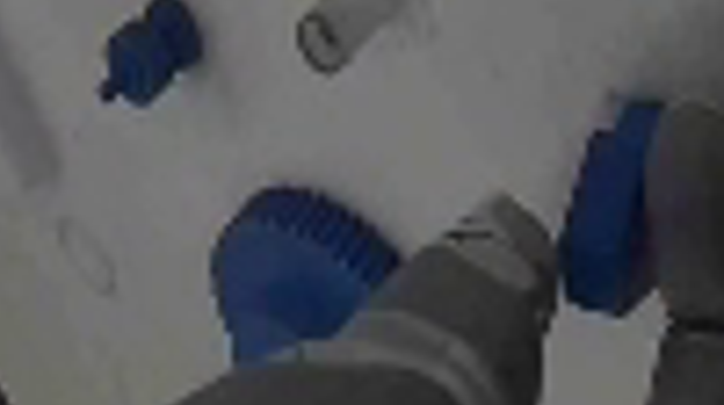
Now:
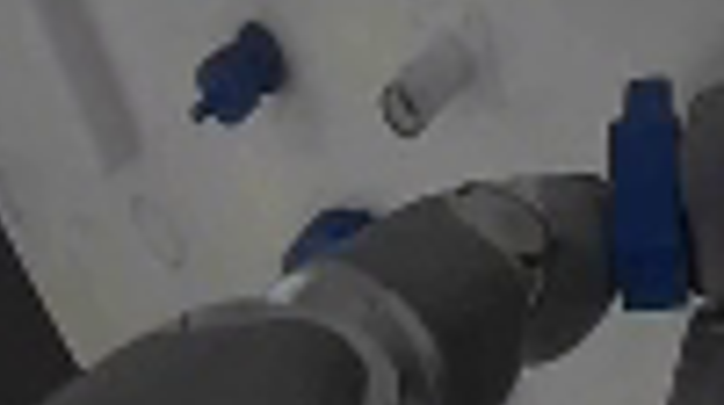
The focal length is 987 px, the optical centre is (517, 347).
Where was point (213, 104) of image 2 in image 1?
[122, 83]
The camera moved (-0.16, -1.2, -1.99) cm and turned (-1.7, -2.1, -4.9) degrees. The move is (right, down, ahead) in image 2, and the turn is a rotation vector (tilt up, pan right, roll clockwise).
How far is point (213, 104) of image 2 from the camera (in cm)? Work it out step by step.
Match in image 1: (122, 83)
Lens distortion: too large to triangulate
Estimated depth ≈ 20.5 cm
